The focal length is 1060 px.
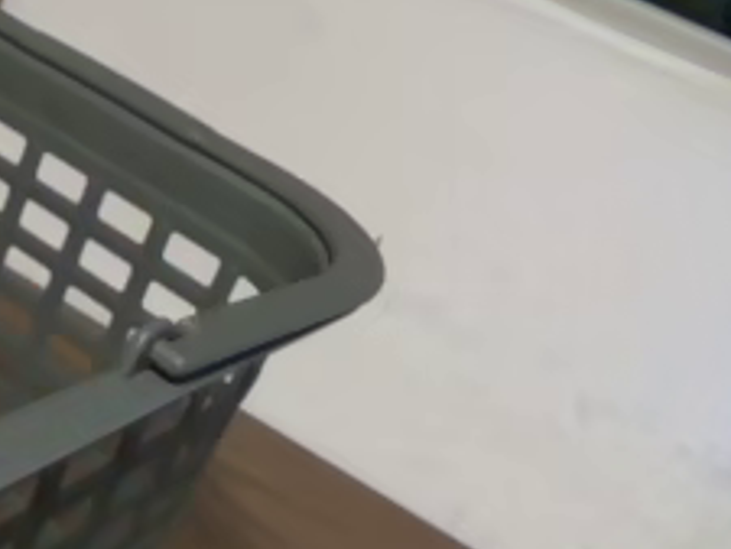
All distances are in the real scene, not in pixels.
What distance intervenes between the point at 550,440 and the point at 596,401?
0.136 ft

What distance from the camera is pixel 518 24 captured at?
70.5cm

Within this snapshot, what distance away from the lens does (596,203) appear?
707 mm

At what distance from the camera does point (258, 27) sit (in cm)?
75.9

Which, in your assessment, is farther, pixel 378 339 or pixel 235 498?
pixel 378 339

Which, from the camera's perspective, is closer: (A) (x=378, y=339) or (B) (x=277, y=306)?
(B) (x=277, y=306)

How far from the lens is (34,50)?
1.428 ft

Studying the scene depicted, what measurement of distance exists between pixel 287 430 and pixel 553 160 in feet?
0.912

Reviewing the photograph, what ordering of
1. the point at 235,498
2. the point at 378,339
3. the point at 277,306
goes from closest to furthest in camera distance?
the point at 277,306 → the point at 235,498 → the point at 378,339

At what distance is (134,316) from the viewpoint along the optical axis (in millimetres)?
430

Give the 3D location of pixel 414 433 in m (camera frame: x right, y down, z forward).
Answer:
(0.032, 0.116, 0.772)

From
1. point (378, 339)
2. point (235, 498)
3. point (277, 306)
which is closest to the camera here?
point (277, 306)

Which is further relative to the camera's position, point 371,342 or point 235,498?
point 371,342

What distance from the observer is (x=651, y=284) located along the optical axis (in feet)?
2.307

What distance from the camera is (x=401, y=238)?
751 millimetres

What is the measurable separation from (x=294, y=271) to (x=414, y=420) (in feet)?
1.337

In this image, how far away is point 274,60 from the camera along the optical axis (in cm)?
75.9

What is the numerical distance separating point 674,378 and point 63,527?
499mm

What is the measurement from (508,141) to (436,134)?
48 millimetres

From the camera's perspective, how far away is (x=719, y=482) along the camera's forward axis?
0.709 meters

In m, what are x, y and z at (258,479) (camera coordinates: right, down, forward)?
(-0.076, 0.143, 0.728)

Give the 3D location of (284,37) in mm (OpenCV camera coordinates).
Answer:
(-60, -166, 754)
